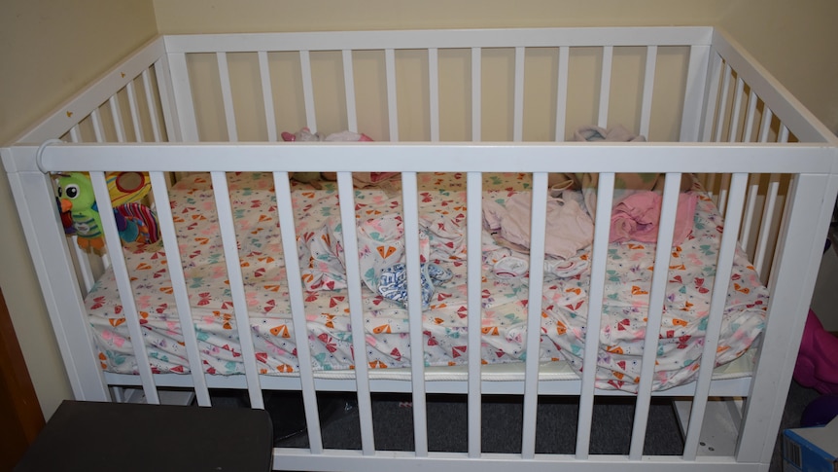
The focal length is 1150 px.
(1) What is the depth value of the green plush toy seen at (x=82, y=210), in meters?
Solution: 2.00 m
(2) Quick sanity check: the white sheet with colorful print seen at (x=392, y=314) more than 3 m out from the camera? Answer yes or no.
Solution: no
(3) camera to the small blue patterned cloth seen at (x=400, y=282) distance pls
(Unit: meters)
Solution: 2.13 m
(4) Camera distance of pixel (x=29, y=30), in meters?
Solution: 2.10 m
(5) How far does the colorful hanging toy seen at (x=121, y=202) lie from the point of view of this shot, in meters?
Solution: 2.04 m
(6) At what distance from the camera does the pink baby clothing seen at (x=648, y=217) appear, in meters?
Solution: 2.32 m
